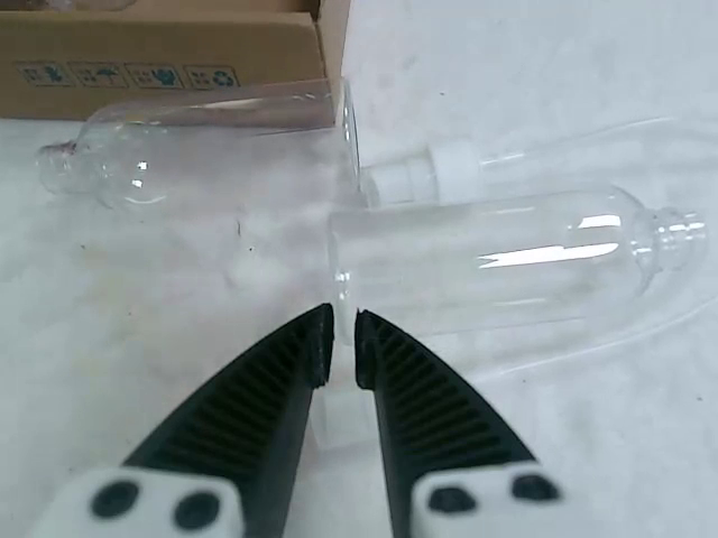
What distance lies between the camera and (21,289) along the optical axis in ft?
0.638

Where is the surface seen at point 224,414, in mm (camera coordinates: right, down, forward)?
(-27, 27, 96)

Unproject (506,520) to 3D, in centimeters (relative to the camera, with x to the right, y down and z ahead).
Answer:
(1.9, 3.5, 7.0)

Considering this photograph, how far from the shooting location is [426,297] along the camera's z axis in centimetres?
18.4

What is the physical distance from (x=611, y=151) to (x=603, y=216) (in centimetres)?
3.5

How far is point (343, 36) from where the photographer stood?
23.4cm

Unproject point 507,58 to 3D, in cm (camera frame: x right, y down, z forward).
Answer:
(6.4, -9.7, 23.3)

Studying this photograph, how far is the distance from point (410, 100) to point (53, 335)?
0.562ft

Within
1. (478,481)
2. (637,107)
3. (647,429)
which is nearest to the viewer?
(478,481)

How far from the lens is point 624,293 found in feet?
0.589

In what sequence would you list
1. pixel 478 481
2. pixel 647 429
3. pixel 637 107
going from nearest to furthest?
pixel 478 481, pixel 647 429, pixel 637 107

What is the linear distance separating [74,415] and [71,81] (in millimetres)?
120

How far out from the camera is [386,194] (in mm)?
200

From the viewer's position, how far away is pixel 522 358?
172mm

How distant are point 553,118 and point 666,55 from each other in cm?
6.5

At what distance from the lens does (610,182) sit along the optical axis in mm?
199

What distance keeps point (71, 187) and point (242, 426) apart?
0.559 feet

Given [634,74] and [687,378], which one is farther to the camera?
[634,74]

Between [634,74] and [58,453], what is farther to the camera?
[634,74]

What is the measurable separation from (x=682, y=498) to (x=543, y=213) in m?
0.103

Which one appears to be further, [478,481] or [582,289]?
[582,289]

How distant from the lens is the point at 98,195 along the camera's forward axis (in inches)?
8.35

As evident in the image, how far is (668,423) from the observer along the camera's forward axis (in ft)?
0.526
